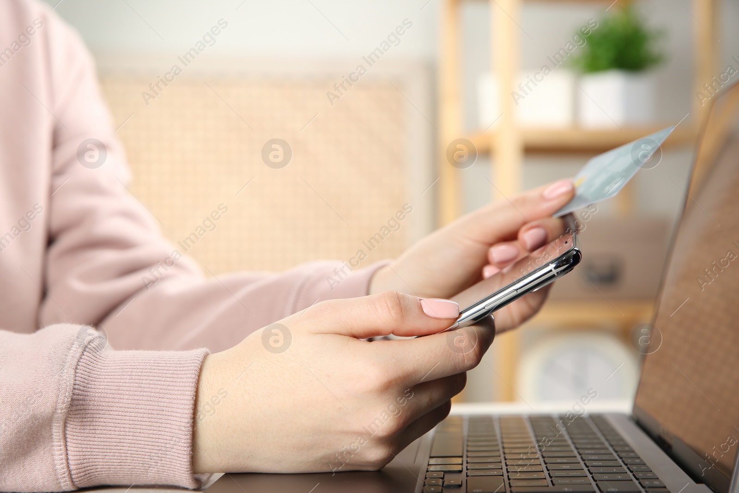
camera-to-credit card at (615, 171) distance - 18.9 in.
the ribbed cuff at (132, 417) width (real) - 2.8 in.
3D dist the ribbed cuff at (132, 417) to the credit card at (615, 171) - 12.4 in.
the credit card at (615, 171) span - 3.6 in.
